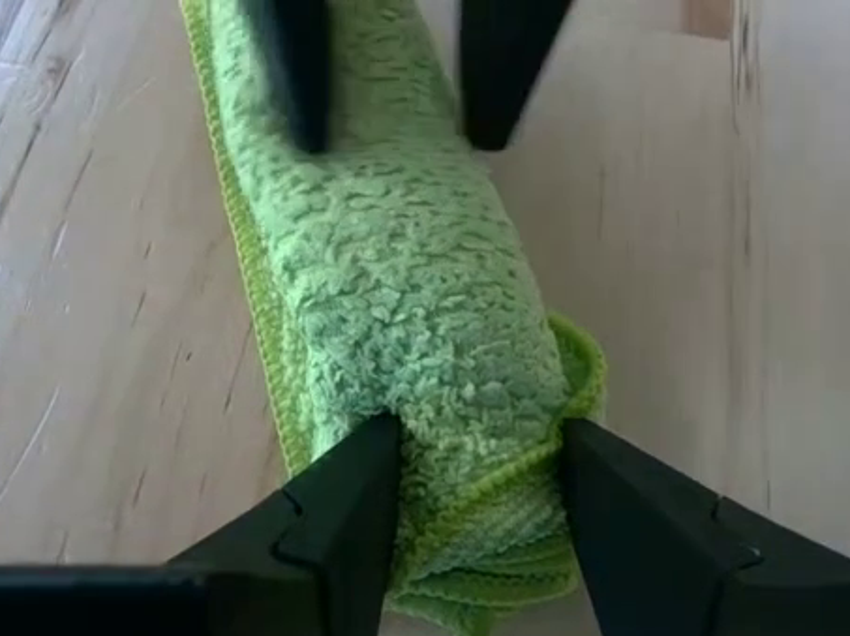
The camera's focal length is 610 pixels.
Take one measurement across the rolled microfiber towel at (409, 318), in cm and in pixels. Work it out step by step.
True size ≈ 5.8 cm
Edges: (260, 353), (538, 289)
Size in the image = √((538 - 260)² + (353 - 289)²) = 285 px
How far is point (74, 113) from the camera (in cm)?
15.6
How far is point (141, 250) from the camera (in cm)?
14.6
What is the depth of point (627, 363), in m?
0.138
